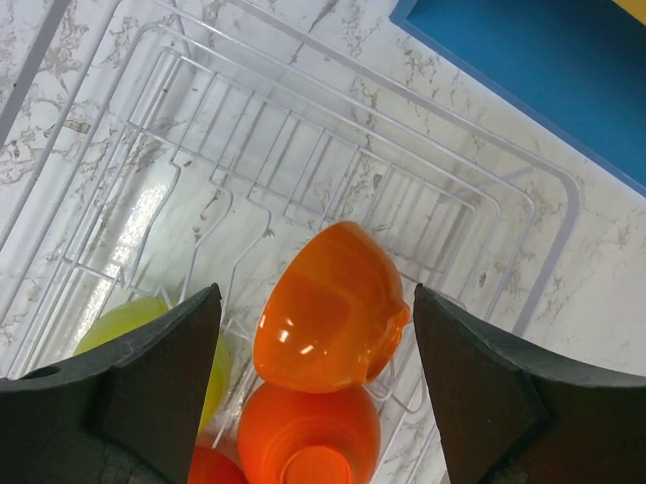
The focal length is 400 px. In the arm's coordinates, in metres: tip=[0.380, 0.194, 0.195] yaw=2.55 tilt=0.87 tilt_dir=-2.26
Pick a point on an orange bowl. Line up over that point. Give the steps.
Orange bowl: pixel (335, 317)
Where the gripper would land: (303, 281)
Gap right in the image ≈ 0.017 m
Gap up in the image ≈ -0.020 m
Image right, in the arm's axes = (cos(yaw), sin(yaw)) = (cos(2.55), sin(2.55)) = (-0.830, 0.558)
Image up, in the arm's axes = (-sin(yaw), cos(yaw)) = (-0.558, -0.830)
Move = gap right × image right + gap up × image up = 0.017 × (-0.830, 0.558) + (-0.020) × (-0.558, -0.830) = (-0.003, 0.026) m
Target = tip + move = (0.380, 0.194) + (-0.003, 0.026) = (0.377, 0.220) m
Length of the move = √((-0.003)² + 0.026²) = 0.026 m
Lined up to begin with (within 0.02 m)? 0.026 ≥ 0.02, so no
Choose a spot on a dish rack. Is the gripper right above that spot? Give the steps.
Dish rack: pixel (214, 140)
Where the gripper would land: (303, 281)
Gap right in the image ≈ -0.062 m
Gap up in the image ≈ 0.103 m
Image right, in the arm's axes = (cos(yaw), sin(yaw)) = (cos(2.55), sin(2.55)) = (-0.830, 0.558)
Image up, in the arm's axes = (-sin(yaw), cos(yaw)) = (-0.558, -0.830)
Move = gap right × image right + gap up × image up = -0.062 × (-0.830, 0.558) + 0.103 × (-0.558, -0.830) = (-0.006, -0.120) m
Target = tip + move = (0.380, 0.194) + (-0.006, -0.120) = (0.374, 0.074) m
Length of the move = √((-0.006)² + (-0.120)²) = 0.120 m
Lined up (within 0.02 m)? 0.120 ≥ 0.02, so no
